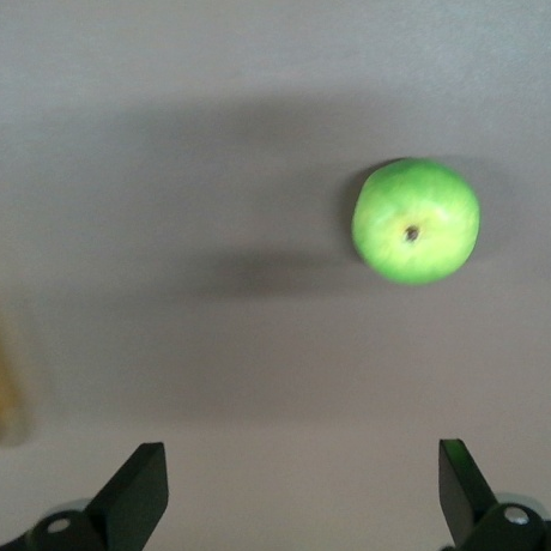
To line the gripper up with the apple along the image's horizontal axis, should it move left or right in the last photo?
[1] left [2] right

2

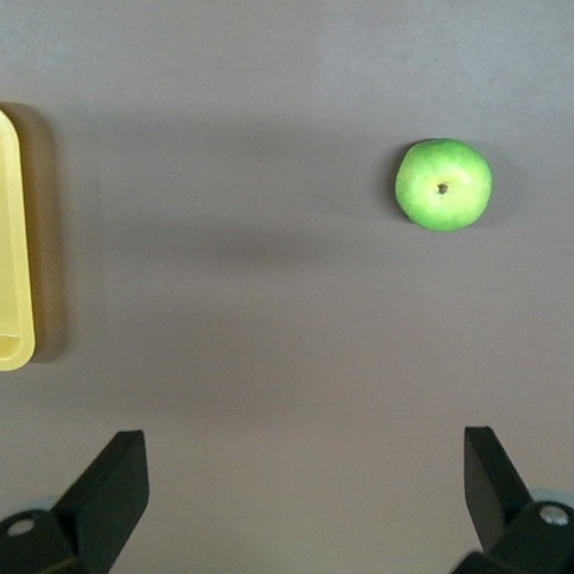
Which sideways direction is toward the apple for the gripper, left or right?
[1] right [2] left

1

